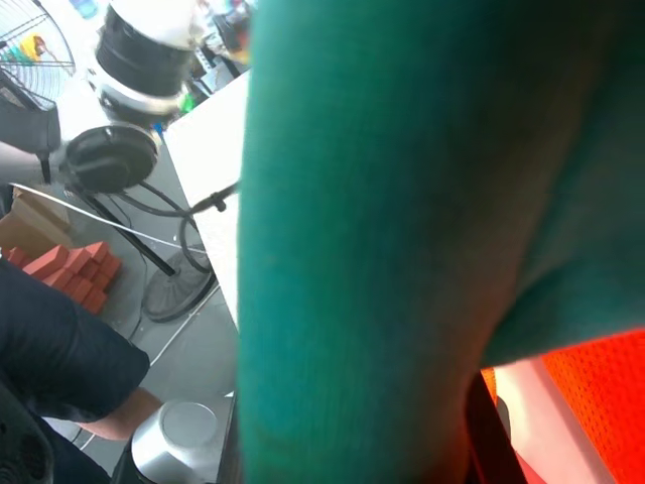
Q1. Depth reading at the teal strap at (384, 201)?
A1. From the lens, the teal strap at (384, 201) is about 5.4 centimeters away.

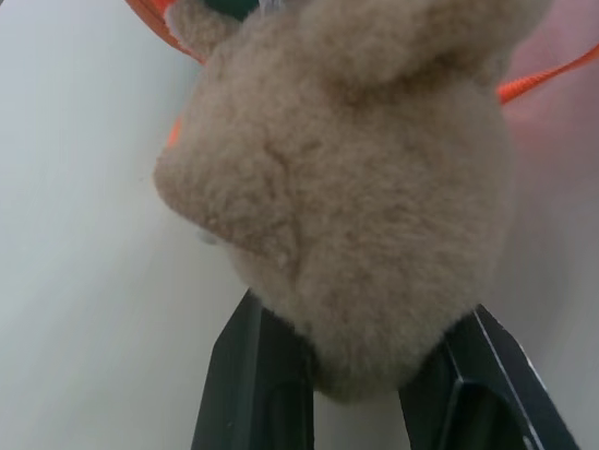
Q2. Depth reading at the tan plush toy at (351, 174)?
A2. From the lens, the tan plush toy at (351, 174) is about 5.8 centimeters away.

